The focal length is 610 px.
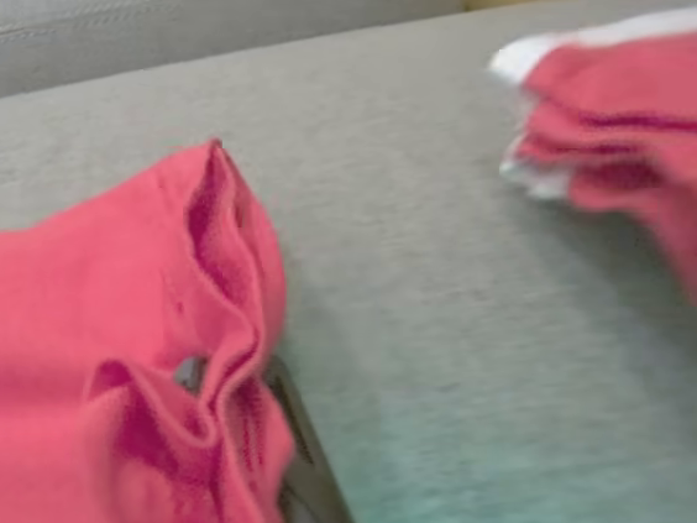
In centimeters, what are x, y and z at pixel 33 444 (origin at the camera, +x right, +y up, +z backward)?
(-5.5, -3.2, -9.7)

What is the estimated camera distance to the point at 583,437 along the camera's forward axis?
113 mm

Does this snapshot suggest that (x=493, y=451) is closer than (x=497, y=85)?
Yes

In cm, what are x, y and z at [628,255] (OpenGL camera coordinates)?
(6.0, 0.1, -14.8)

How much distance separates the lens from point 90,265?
4.87 inches

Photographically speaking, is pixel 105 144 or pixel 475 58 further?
pixel 475 58

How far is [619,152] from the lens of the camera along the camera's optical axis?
0.390ft

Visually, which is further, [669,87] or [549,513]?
[669,87]

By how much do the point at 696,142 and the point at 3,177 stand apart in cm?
17.1

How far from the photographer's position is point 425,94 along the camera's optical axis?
208 millimetres

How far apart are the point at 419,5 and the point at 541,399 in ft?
1.25

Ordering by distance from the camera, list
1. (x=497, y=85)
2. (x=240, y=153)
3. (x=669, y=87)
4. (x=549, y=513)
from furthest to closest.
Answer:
(x=497, y=85), (x=240, y=153), (x=669, y=87), (x=549, y=513)

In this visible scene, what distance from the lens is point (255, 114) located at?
0.20m

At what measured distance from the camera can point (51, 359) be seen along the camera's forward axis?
0.11m

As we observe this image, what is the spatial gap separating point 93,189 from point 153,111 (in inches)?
2.00

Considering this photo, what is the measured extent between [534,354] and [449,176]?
60 millimetres

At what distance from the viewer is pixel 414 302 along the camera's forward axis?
13.5 centimetres

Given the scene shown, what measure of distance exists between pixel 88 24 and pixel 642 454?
0.39 m

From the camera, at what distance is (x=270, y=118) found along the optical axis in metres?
0.20

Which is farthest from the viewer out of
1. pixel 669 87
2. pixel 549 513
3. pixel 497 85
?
pixel 497 85

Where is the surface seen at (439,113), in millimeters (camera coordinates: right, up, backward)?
(26, 44, -198)

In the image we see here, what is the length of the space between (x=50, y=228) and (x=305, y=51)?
0.14m

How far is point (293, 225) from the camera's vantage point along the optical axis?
6.02 inches
